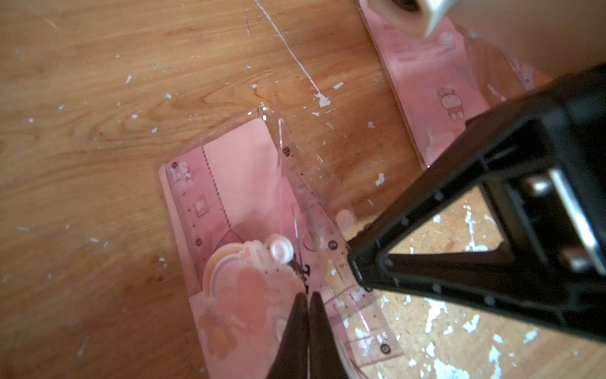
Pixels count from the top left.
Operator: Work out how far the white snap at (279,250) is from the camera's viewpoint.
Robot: 12.5 cm
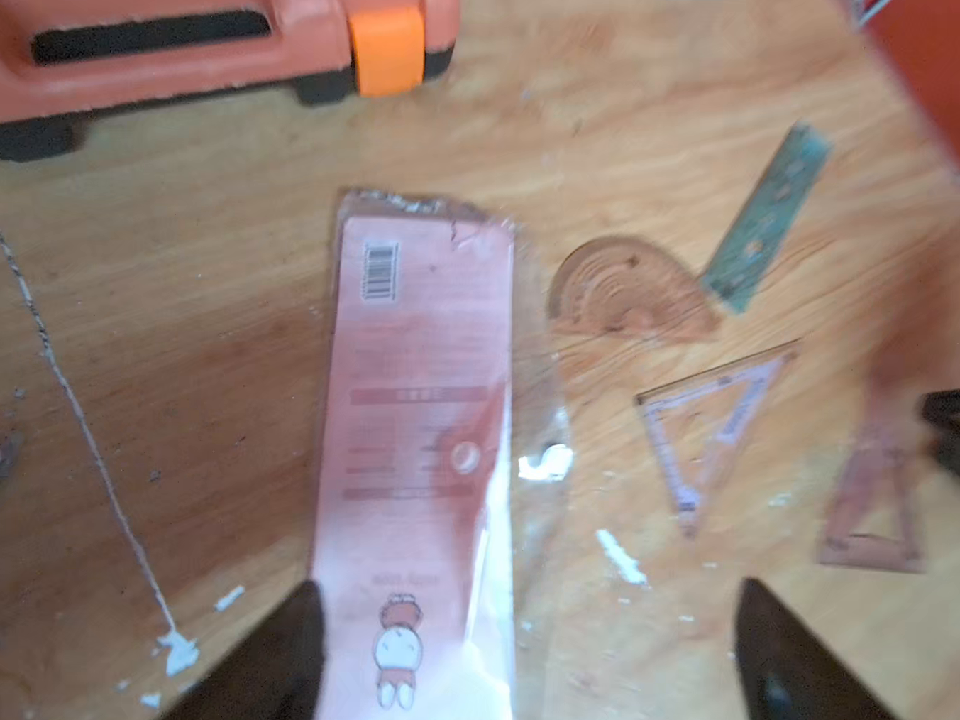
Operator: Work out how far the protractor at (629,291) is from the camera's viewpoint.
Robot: 24.5 cm
